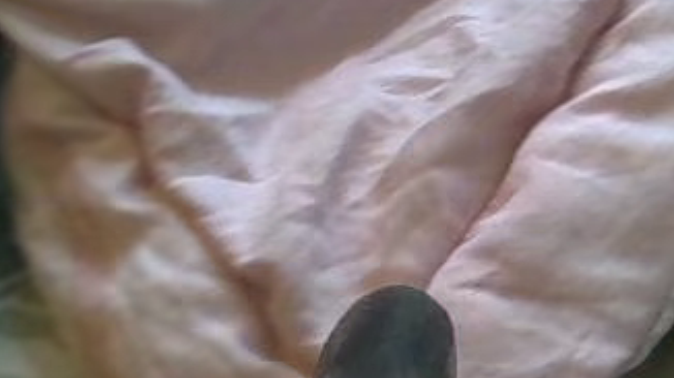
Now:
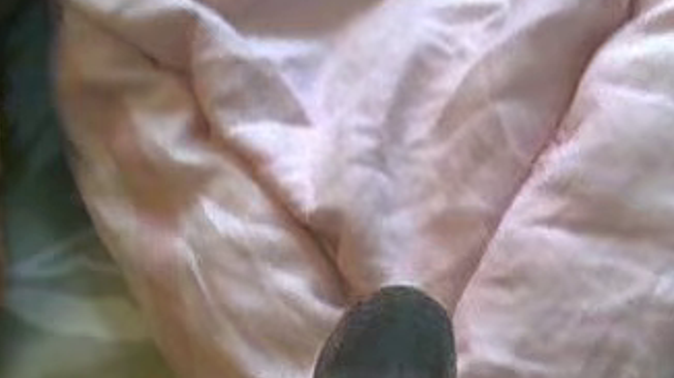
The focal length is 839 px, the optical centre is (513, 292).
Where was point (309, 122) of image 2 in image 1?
[250, 178]
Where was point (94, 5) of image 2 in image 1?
[47, 54]
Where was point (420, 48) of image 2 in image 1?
[365, 115]
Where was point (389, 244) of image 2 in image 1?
[320, 299]
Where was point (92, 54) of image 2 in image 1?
[41, 101]
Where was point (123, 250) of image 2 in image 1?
[54, 293]
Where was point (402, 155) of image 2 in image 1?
[339, 215]
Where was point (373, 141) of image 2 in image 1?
[312, 200]
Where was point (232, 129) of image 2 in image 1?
[175, 180]
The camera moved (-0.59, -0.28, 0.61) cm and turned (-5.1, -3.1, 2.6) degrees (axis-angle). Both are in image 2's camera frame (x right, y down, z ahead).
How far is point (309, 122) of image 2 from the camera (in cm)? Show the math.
In image 1: (250, 178)
Lens distortion: small
Corrected for the turn = (250, 178) rotated by (5.1, 3.1, -2.6) degrees = (289, 114)
Disparity in x = 289 - 309 = -20 px
Pixels from centre = 289 - 513 = -224 px
Depth = (focal length · move right - pixels from centre · move ahead) / disparity = (839 · (-0.59) - (-224) · 0.61) / (-20) = (-495.01 - (-136.64)) / (-20) = -358.37 / (-20) = 17.9 cm
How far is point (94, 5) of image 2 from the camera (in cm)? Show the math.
In image 1: (47, 54)
Lens distortion: small
Corrected for the turn = (47, 54) rotated by (5.1, 3.1, -2.6) degrees = (81, 0)
Disparity in x = 81 - 94 = -13 px
Pixels from centre = 81 - 513 = -432 px
Depth = (focal length · move right - pixels from centre · move ahead) / disparity = (839 · (-0.59) - (-432) · 0.61) / (-13) = (-495.01 - (-263.52)) / (-13) = -231.49 / (-13) = 17.8 cm
